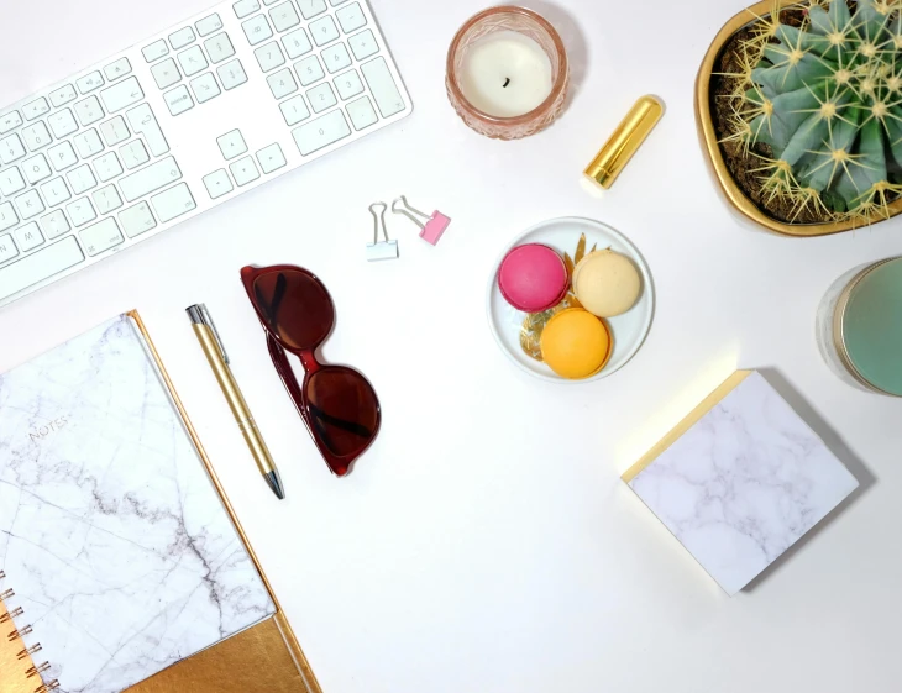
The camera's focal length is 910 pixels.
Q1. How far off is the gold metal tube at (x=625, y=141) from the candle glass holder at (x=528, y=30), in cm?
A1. 9.1

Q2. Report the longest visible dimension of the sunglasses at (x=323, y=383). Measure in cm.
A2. 13.3

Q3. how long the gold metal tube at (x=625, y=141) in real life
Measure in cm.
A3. 6.4

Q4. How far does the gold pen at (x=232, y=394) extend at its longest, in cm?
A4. 13.7

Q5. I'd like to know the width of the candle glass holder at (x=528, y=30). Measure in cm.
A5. 7.4

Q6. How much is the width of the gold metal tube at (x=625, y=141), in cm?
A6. 1.8

